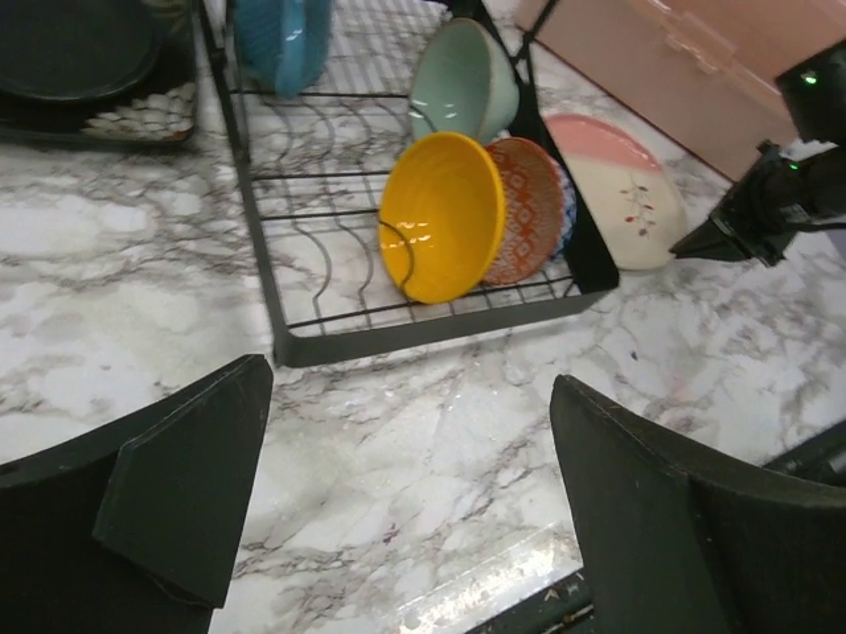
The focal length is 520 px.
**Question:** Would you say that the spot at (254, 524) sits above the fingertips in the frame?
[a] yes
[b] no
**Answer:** b

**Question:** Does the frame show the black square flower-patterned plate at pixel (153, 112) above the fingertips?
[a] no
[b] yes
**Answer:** b

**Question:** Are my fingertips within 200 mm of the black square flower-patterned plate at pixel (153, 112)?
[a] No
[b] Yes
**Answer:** a

